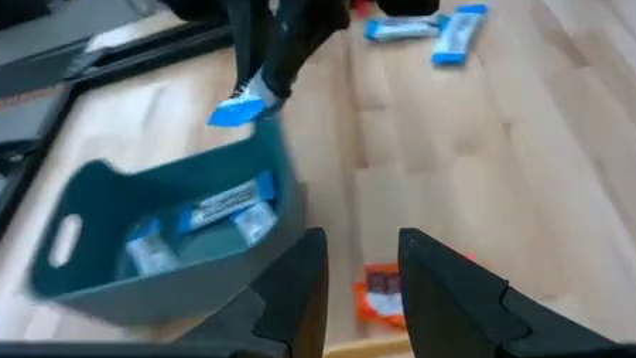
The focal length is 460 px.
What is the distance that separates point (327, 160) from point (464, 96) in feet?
0.459

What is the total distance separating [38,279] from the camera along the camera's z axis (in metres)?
0.337

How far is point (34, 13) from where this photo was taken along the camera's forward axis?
11.769ft

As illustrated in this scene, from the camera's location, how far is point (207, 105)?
0.548 m

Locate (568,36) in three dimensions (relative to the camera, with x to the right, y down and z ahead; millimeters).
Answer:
(239, -136, 428)

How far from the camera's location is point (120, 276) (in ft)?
1.326

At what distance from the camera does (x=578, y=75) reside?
1.286 feet

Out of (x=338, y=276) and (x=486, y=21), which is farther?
(x=486, y=21)

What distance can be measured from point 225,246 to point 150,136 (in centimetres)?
22.3

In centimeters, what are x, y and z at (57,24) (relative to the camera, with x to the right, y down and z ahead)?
(-198.2, -117.1, 343.9)

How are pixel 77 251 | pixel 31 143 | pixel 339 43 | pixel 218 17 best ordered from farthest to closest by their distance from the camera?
pixel 31 143 → pixel 339 43 → pixel 77 251 → pixel 218 17

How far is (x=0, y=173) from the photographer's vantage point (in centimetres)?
59.2

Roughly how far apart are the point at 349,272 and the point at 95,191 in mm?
238

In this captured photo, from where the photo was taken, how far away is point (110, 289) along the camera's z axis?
0.303 m

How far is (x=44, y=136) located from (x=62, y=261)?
0.301 m

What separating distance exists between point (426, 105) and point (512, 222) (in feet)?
0.491

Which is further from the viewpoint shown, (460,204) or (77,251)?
(77,251)

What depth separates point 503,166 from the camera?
359 millimetres

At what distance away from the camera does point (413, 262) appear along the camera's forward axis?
3.61 inches

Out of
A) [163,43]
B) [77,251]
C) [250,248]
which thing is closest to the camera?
[250,248]

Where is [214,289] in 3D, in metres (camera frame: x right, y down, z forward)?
(-0.073, 0.077, 0.323)

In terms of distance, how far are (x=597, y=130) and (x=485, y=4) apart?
0.206 meters
